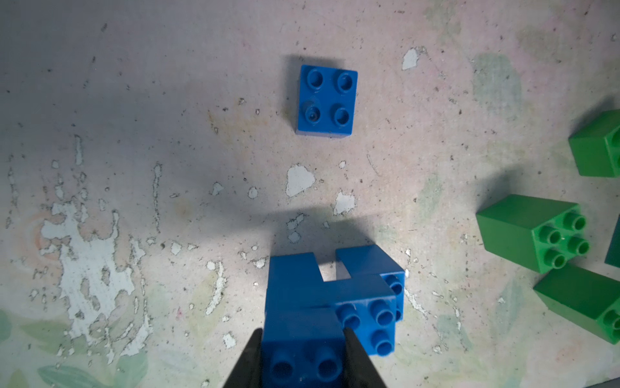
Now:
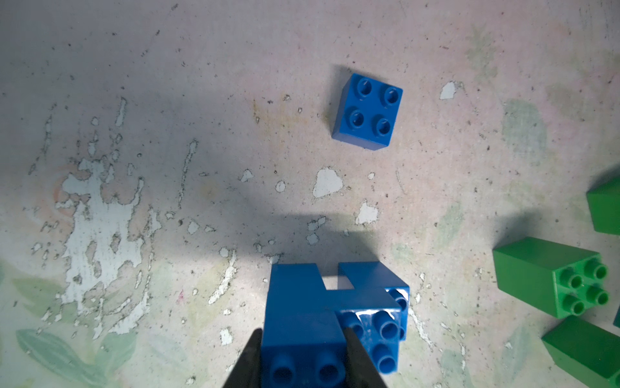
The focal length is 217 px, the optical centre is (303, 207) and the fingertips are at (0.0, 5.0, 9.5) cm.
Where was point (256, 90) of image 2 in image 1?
[209, 100]
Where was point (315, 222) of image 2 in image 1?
[294, 220]
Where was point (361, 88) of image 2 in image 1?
[311, 80]
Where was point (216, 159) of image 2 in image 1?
[183, 178]
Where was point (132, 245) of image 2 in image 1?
[122, 275]
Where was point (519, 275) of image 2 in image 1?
[502, 236]
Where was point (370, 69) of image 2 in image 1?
[324, 53]
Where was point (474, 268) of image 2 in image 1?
[459, 235]
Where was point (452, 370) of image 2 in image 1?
[449, 332]
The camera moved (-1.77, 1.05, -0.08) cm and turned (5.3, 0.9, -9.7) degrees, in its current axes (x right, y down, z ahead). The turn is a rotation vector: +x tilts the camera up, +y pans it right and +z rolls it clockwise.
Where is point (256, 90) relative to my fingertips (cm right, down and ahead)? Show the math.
Same point in image 1: (209, 100)
Lens distortion: small
With the camera's turn undone = (209, 100) rotated by (-5.3, -0.9, 9.7) degrees = (226, 109)
Parallax in x = 226 - 256 = -30 px
Pixels from centre = 226 - 303 = -77 px
Depth = (focal length · move right - pixels from centre · move ahead) / parallax = (217 · (-1.77) - (-77) · (-0.08)) / (-30) = (-384.09 - 6.16) / (-30) = -390.25 / (-30) = 13.0 cm
Right of the camera ≈ -2.8 cm
Down from the camera ≈ -6.5 cm
Offset = (right, down, depth) - fingertips = (-2.8, -6.5, 13.0) - (0.0, 5.0, 9.5) = (-2.8, -11.5, 3.5) cm
Between the fingers? no
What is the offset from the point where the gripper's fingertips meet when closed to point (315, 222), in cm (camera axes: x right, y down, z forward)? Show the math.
Same point in image 1: (294, 220)
Lens distortion: small
With the camera's turn undone = (294, 220) rotated by (-5.3, -0.9, 9.7) degrees = (287, 238)
Parallax in x = 287 - 315 = -28 px
Pixels from centre = 287 - 303 = -16 px
Depth = (focal length · move right - pixels from centre · move ahead) / parallax = (217 · (-1.77) - (-16) · (-0.08)) / (-28) = (-384.09 - 1.28) / (-28) = -385.37 / (-28) = 13.8 cm
Right of the camera = (x - centre x) · depth / focal length = (315 - 303) · 13.8 / 217 = 0.8 cm
Down from the camera = (y - centre y) · depth / focal length = (222 - 207) · 13.8 / 217 = 1.0 cm
Offset = (right, down, depth) - fingertips = (0.8, 1.0, 13.8) - (0.0, 5.0, 9.5) = (0.8, -4.0, 4.3) cm
Between the fingers? no
